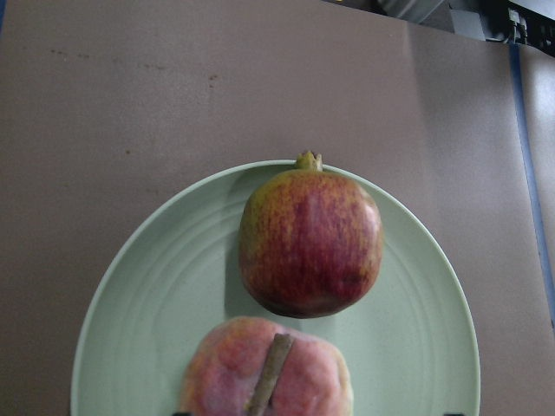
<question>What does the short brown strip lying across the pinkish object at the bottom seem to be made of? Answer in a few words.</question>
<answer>Wood or woody stem</answer>
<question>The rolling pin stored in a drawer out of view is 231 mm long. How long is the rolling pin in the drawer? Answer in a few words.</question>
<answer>231 mm</answer>
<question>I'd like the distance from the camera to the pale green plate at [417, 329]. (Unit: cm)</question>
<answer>26</answer>
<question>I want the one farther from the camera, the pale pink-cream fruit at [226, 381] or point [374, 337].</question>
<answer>point [374, 337]</answer>
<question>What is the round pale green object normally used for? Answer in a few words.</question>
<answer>Holding or serving food</answer>
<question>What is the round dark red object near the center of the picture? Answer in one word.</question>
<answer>Pomegranate</answer>
